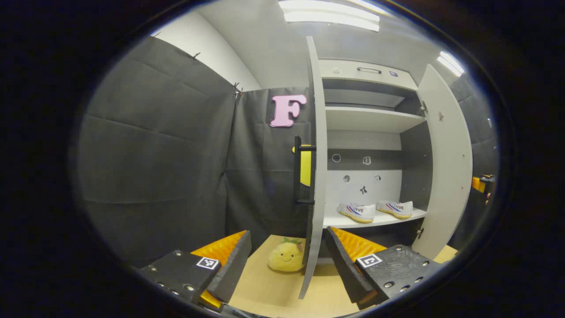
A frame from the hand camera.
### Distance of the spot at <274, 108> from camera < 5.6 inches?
No.

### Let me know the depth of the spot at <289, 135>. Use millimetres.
About 331 millimetres.

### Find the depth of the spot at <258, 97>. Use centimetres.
It's roughly 35.5 centimetres from the lens.

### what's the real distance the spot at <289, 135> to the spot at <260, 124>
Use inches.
Somewhere around 3.2 inches.

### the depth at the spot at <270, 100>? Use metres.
About 0.350 metres.

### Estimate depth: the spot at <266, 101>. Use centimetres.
The spot at <266, 101> sits about 35.1 centimetres away.

